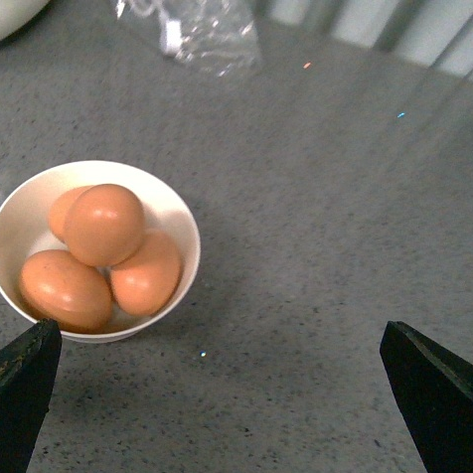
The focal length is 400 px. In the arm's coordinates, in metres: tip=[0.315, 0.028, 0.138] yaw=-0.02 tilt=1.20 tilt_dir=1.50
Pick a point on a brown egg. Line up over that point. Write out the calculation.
Brown egg: at (65, 290)
Spot straight below the gripper: (154, 449)
Error right in the picture ≈ -0.056 m
Error up in the picture ≈ 0.065 m
Picture right, in the arm's axes = (cos(yaw), sin(yaw)) = (cos(-0.02), sin(-0.02)) = (1.000, -0.020)
Picture up, in the arm's axes = (-sin(yaw), cos(yaw)) = (0.020, 1.000)
Move = error right * picture right + error up * picture up = -0.056 * (1.000, -0.020) + 0.065 * (0.020, 1.000) = (-0.055, 0.066) m
Goal = tip + move = (0.315, 0.028) + (-0.055, 0.066) = (0.260, 0.094) m
Length of the move = sqrt((-0.055)^2 + 0.066^2) = 0.086 m
Lined up before moving (within 0.02 m)? 0.086 >= 0.02, so no
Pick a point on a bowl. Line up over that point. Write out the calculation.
Bowl: at (20, 233)
Spot straight below the gripper: (154, 449)
Error right in the picture ≈ -0.091 m
Error up in the picture ≈ 0.107 m
Picture right, in the arm's axes = (cos(yaw), sin(yaw)) = (cos(-0.02), sin(-0.02)) = (1.000, -0.020)
Picture up, in the arm's axes = (-sin(yaw), cos(yaw)) = (0.020, 1.000)
Move = error right * picture right + error up * picture up = -0.091 * (1.000, -0.020) + 0.107 * (0.020, 1.000) = (-0.089, 0.109) m
Goal = tip + move = (0.315, 0.028) + (-0.089, 0.109) = (0.226, 0.137) m
Length of the move = sqrt((-0.089)^2 + 0.109^2) = 0.141 m
Lined up before moving (within 0.02 m)? 0.141 >= 0.02, so no
